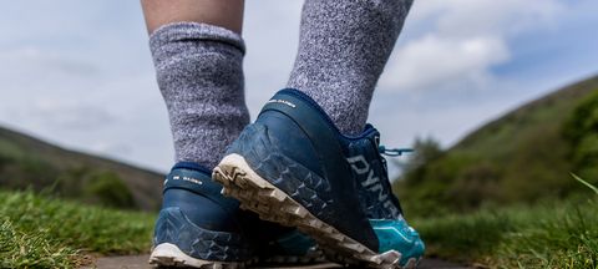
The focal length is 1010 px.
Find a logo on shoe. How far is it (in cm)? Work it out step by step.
Location: (371, 182)
Edges: (353, 157), (396, 216)
Apparent size = sqrt((396 - 353)^2 + (216 - 157)^2) = 73 px
Physical size: about 6.8 cm
Depth = focal length * physical size / apparent size = 1010 * 6.8 / 73 = 94.1 cm
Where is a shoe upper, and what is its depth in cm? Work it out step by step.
Location: (322, 166)
Edges: (259, 115), (395, 244)
Apparent size = sqrt((395 - 259)^2 + (244 - 115)^2) = 187 px
Physical size: about 16.9 cm
Depth = focal length * physical size / apparent size = 1010 * 16.9 / 187 = 91.3 cm
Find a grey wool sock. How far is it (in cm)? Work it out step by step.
Location: (201, 87)
Edges: (191, 23), (212, 167)
Apparent size = sqrt((212 - 191)^2 + (167 - 23)^2) = 146 px
Physical size: about 14.5 cm
Depth = focal length * physical size / apparent size = 1010 * 14.5 / 146 = 100.3 cm
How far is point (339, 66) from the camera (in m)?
0.952
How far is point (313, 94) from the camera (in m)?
0.944
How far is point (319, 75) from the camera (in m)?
0.950
